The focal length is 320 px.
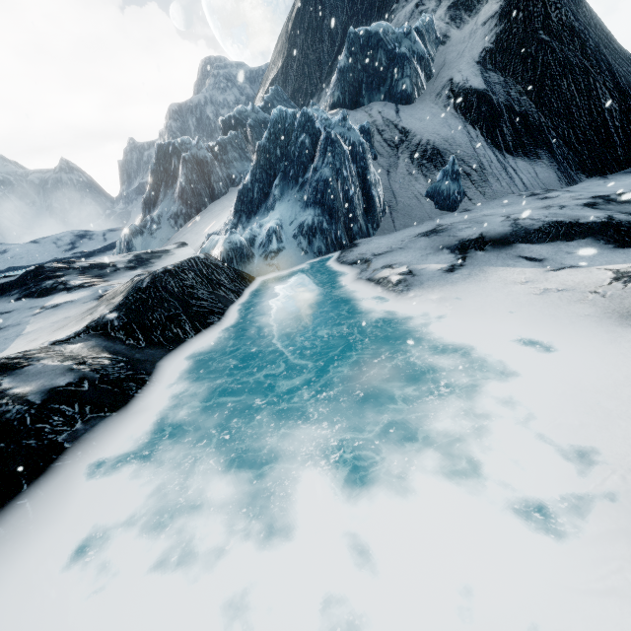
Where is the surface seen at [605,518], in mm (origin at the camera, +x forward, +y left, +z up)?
(2377, -2188, -1526)

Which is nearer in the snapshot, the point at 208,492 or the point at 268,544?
the point at 268,544

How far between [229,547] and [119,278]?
42.8ft

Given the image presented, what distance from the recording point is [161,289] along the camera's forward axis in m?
7.53

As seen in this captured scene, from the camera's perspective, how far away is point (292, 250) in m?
11.7

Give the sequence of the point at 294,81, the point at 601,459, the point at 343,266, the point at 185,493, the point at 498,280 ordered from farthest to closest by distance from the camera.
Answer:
the point at 294,81, the point at 343,266, the point at 498,280, the point at 185,493, the point at 601,459

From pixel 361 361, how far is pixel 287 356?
4.69 ft

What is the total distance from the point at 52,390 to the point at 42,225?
325 feet

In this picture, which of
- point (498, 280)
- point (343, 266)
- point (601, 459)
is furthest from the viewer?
point (343, 266)

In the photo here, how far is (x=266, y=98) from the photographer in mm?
29438

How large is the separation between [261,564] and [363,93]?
21.9m

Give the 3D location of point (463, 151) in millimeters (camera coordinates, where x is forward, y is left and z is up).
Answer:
(14586, -6860, 7589)

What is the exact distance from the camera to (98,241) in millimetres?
40312

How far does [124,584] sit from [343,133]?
631 inches

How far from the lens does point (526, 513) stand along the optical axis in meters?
2.57

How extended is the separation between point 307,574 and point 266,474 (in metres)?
1.11

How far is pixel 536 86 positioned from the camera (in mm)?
15461

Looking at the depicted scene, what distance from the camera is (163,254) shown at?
17.0 meters

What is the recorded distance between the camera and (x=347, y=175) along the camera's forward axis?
13.3m

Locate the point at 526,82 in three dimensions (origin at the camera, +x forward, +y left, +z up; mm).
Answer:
(15625, -10474, 11548)

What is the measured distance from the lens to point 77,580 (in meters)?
2.75

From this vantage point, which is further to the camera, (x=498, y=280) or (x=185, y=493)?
(x=498, y=280)

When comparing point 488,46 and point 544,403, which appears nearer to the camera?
point 544,403
